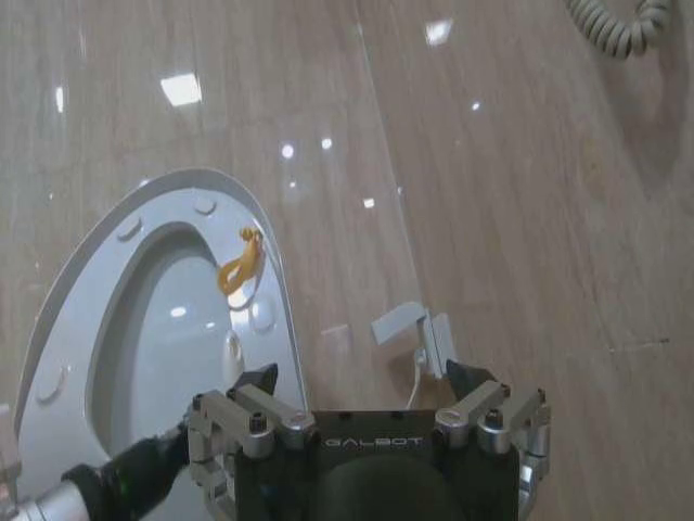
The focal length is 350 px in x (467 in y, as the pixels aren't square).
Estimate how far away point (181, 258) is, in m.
0.626
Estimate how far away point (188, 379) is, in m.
0.559
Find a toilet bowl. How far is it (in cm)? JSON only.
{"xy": [138, 333], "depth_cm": 58.1}
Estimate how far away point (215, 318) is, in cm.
58.8
